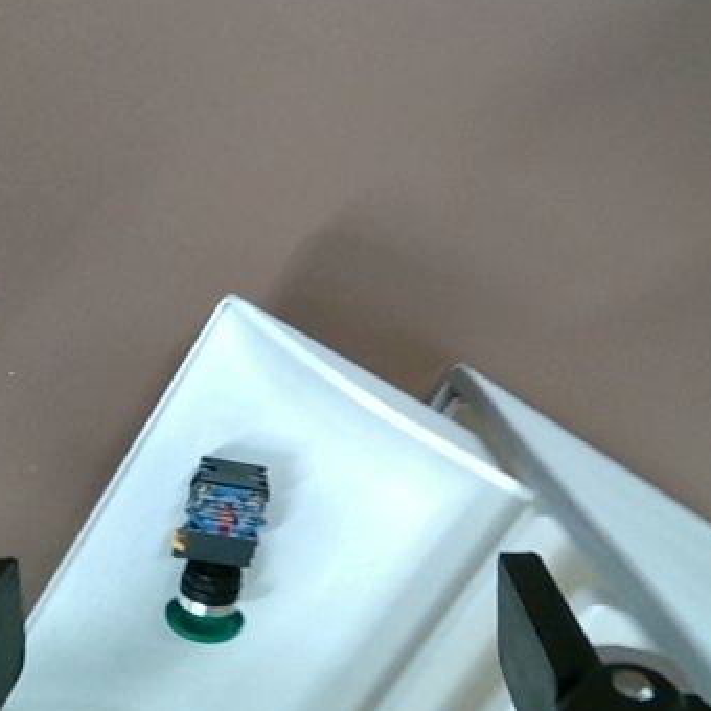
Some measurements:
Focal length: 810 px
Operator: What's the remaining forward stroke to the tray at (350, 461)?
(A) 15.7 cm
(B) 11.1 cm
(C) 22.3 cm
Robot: (C) 22.3 cm
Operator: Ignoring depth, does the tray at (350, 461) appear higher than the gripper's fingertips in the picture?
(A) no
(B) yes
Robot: (B) yes
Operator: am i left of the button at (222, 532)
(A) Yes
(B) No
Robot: (B) No
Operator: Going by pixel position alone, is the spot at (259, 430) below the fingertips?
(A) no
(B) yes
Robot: (A) no
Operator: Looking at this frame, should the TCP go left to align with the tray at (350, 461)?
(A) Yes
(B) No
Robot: (B) No
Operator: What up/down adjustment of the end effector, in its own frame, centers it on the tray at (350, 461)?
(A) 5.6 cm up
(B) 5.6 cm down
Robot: (B) 5.6 cm down
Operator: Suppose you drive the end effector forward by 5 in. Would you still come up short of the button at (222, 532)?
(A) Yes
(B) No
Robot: (A) Yes
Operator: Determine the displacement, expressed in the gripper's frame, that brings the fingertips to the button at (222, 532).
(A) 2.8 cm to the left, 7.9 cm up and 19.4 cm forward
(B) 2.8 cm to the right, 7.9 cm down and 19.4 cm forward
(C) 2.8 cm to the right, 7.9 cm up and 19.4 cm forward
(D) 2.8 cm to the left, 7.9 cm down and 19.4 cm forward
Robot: (D) 2.8 cm to the left, 7.9 cm down and 19.4 cm forward
